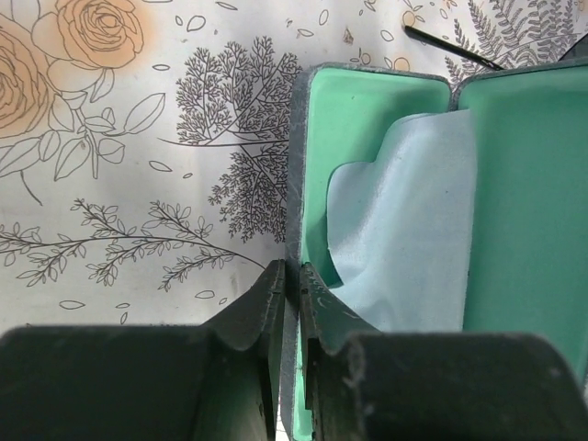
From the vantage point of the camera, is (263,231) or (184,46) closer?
(184,46)

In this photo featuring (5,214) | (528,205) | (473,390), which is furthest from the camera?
(528,205)

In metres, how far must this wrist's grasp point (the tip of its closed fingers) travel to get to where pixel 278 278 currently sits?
0.026

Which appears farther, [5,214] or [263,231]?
[263,231]

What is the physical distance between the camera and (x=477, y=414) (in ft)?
0.095

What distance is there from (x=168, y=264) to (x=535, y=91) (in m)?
0.159

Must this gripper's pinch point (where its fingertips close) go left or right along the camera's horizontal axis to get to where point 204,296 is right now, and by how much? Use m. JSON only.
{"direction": "left", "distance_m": 0.039}

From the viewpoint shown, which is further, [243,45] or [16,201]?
[243,45]

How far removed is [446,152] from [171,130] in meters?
0.114

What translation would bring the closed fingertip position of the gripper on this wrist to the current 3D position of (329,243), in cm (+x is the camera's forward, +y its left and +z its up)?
(0.3, -1.6, 1.1)

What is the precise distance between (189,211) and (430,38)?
0.524 ft

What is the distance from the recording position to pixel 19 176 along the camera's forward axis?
120 millimetres

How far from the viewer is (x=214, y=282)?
0.531 feet

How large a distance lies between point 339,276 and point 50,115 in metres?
0.122

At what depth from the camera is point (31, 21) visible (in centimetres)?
11.4

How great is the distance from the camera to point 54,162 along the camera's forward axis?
0.408ft

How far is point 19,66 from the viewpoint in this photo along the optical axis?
0.115 meters

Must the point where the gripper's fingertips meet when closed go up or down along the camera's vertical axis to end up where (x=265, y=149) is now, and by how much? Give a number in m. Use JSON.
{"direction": "up", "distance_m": 0.053}

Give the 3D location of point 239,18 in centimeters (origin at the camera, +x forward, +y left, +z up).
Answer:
(14.5, 2.3, 8.4)

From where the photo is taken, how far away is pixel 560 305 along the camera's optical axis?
0.444 feet

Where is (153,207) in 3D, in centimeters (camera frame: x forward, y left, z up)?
(14.3, 5.7, 0.7)

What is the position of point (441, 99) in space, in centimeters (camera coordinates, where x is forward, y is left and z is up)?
(15.2, -6.2, 5.3)

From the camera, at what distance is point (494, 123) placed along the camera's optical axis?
0.146 metres

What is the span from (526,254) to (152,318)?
0.517ft

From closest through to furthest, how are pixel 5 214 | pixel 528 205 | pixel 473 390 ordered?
pixel 473 390
pixel 5 214
pixel 528 205

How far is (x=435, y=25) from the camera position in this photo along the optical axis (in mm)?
196

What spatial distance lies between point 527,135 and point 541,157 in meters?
0.010
